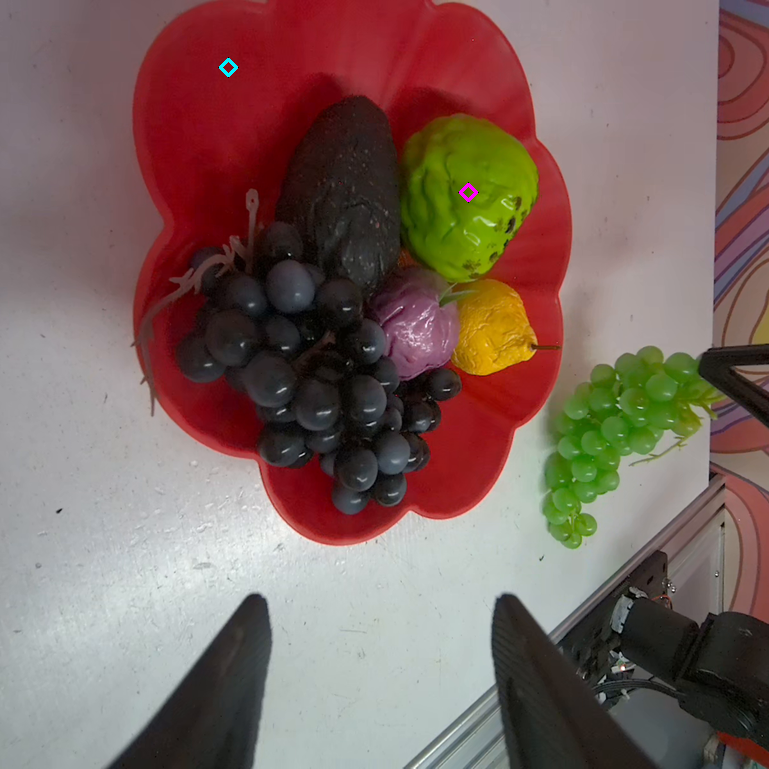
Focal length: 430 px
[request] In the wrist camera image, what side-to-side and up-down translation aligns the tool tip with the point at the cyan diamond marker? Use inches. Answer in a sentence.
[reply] Move the gripper 2 inches left and 4 inches up.
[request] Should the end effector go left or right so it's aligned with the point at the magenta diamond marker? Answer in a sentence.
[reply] It's right for the point at the magenta diamond marker.
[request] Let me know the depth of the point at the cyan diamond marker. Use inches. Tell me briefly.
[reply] Close to 6 inches.
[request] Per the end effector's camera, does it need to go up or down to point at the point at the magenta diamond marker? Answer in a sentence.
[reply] Go up.
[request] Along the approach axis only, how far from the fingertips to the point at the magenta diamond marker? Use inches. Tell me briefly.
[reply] The point at the magenta diamond marker: 6 inches.
